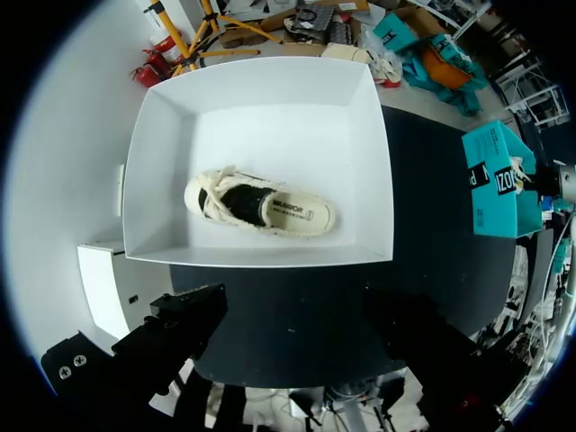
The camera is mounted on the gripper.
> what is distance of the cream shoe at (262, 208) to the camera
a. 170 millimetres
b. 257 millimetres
b
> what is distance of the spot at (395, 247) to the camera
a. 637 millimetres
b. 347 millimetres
b
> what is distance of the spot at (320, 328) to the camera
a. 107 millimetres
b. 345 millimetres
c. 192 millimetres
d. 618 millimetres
b
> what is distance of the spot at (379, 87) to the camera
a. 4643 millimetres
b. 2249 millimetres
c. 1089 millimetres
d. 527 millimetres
c
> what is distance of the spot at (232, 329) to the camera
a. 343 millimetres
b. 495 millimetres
a
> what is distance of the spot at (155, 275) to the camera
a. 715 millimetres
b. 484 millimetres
a
